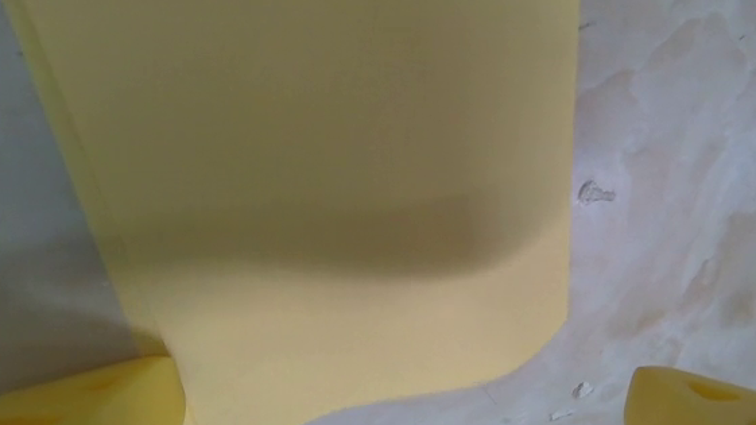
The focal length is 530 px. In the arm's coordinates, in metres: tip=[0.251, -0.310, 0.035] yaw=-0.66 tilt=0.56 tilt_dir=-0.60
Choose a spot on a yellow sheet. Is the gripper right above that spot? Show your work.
Yellow sheet: pixel (305, 70)
Going straight down, the gripper lands at: (352, 322)
Offset right in the picture: about -0.005 m
Offset up in the picture: about 0.053 m
Picture right, in the arm's axes = (cos(yaw), sin(yaw)) = (cos(-0.66), sin(-0.66)) = (0.790, -0.613)
Picture up, in the arm's axes = (-sin(yaw), cos(yaw)) = (0.613, 0.790)
Move = offset right * picture right + offset up * picture up = -0.005 * (0.790, -0.613) + 0.053 * (0.613, 0.790) = (0.029, 0.045) m
Goal = tip + move = (0.251, -0.310) + (0.029, 0.045) = (0.280, -0.265) m
Length of the move = sqrt(0.029^2 + 0.045^2) = 0.054 m
Lined up (within 0.02 m)? 0.054 >= 0.02, so no
